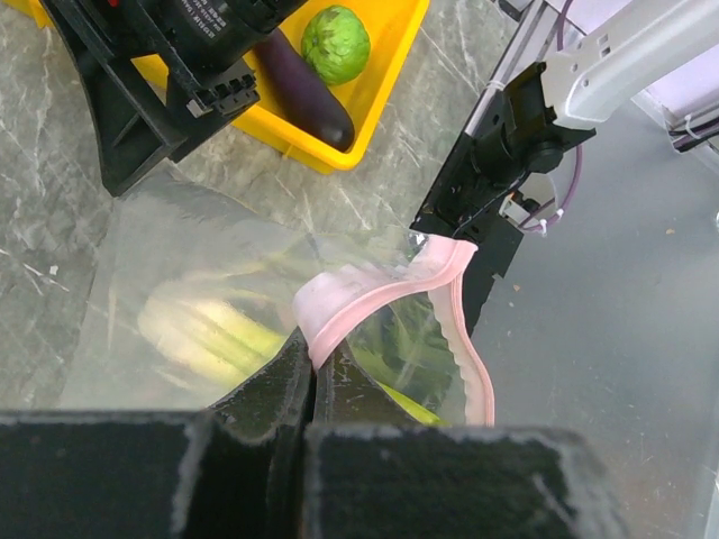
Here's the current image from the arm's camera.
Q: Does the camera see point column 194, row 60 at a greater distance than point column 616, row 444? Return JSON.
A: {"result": false}
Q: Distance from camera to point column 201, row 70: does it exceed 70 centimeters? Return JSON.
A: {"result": false}
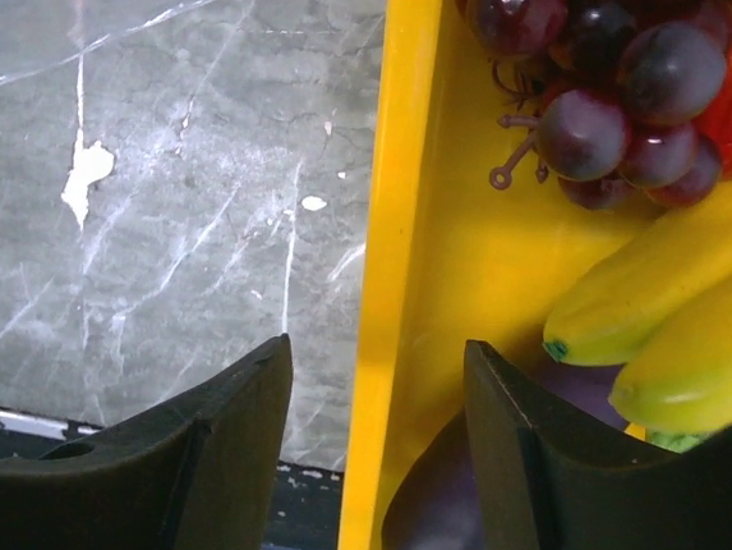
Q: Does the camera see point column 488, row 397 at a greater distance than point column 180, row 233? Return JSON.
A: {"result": false}
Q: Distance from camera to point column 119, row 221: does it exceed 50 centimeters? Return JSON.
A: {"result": false}
